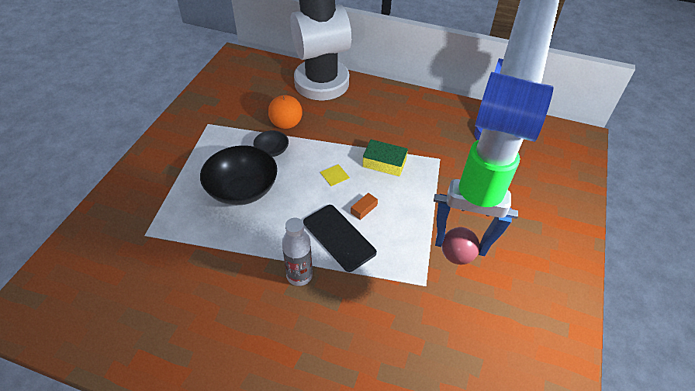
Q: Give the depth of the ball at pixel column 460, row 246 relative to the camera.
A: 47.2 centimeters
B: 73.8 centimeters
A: B
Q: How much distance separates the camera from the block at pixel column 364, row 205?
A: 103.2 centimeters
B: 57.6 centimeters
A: A
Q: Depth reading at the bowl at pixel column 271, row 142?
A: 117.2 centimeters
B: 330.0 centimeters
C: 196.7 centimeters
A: A
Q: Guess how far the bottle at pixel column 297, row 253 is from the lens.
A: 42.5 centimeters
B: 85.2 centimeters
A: B
